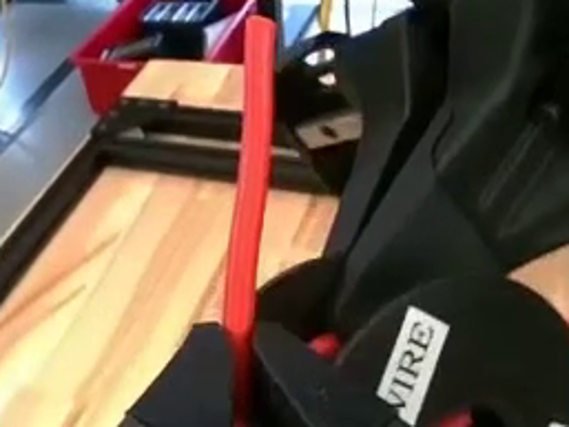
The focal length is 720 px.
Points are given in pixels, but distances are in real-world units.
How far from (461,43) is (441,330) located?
0.066 meters

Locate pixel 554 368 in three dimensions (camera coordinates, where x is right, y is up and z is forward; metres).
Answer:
(0.046, -0.027, 0.134)

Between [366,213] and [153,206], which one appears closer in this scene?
[366,213]

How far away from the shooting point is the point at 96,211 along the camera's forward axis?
57.2 cm

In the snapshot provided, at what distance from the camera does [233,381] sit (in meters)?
0.083

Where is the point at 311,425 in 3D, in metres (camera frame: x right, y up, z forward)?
(0.002, -0.021, 0.072)

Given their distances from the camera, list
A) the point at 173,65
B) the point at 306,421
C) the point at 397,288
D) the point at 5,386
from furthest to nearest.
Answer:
the point at 173,65 > the point at 5,386 > the point at 397,288 > the point at 306,421

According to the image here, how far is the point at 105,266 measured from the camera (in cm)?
52.3

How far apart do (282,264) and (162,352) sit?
110 millimetres

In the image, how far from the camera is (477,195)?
150 mm

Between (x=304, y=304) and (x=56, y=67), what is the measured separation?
2556 millimetres

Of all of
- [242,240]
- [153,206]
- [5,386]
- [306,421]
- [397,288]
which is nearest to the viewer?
[306,421]

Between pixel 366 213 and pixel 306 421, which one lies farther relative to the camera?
pixel 366 213

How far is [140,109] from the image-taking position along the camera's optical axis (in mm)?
643

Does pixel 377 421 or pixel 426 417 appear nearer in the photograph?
pixel 377 421

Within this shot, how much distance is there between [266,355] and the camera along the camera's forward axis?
0.091m

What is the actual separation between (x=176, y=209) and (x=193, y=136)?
0.086 meters

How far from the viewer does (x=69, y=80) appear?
2.422 m

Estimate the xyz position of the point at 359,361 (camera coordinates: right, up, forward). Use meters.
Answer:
(0.011, -0.023, 0.115)

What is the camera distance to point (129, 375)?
1.465 ft

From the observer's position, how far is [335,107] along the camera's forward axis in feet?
0.756

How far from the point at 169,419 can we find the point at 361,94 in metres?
0.125
